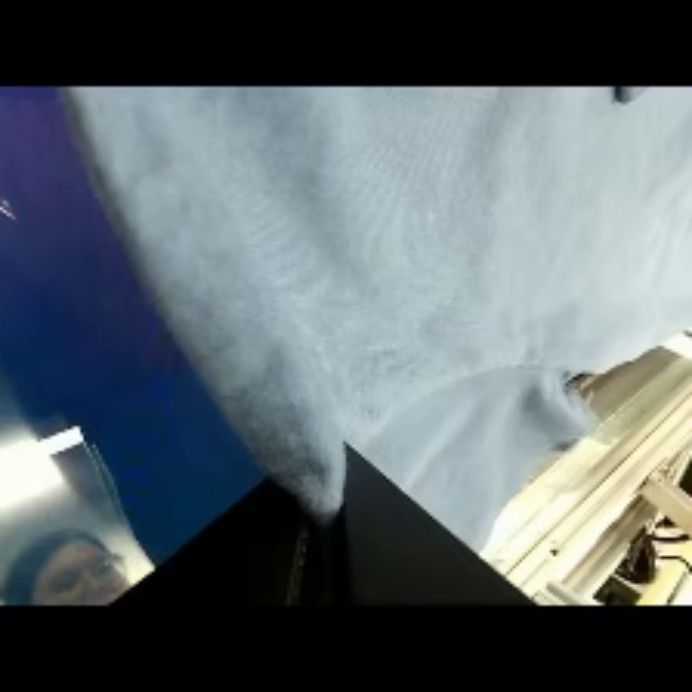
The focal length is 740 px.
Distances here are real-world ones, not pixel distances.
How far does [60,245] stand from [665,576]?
2.436 feet

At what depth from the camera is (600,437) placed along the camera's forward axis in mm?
474

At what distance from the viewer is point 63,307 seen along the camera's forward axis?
0.123m

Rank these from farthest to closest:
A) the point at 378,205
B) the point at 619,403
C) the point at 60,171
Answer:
the point at 619,403 > the point at 378,205 > the point at 60,171

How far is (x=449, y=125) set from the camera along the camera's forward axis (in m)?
0.171

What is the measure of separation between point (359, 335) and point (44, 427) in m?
0.077

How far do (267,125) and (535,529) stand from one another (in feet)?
1.196

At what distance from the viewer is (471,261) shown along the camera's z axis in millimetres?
207

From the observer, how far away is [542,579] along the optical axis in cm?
44.1

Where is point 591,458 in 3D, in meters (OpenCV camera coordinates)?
(0.173, 0.065, 0.477)

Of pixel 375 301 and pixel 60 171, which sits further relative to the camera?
pixel 375 301

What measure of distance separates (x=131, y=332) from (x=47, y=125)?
41 millimetres

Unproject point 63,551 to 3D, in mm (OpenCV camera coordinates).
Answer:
(-52, 39, 150)

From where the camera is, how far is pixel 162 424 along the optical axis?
15.3cm

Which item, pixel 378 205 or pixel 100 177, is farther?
pixel 378 205

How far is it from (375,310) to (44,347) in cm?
8.2

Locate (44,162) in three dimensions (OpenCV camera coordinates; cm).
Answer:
(-4.1, -2.9, 10.8)

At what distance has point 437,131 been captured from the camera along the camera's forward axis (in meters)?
0.168

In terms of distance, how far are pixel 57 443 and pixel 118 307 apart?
2.8 cm

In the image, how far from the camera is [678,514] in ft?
1.797

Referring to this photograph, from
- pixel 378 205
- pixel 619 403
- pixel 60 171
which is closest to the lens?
pixel 60 171

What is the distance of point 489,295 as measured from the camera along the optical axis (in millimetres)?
224
